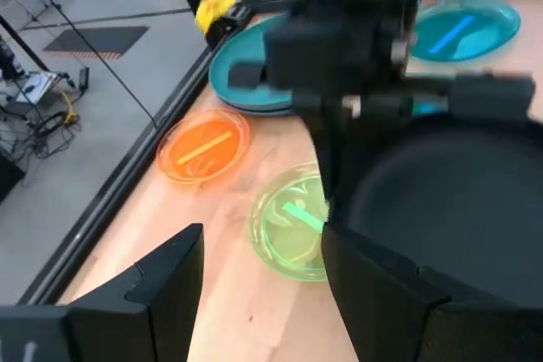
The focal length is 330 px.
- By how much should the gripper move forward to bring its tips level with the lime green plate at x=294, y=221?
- 26.0 cm
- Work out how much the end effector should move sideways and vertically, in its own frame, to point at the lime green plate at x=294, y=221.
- right: 6.5 cm and down: 12.2 cm
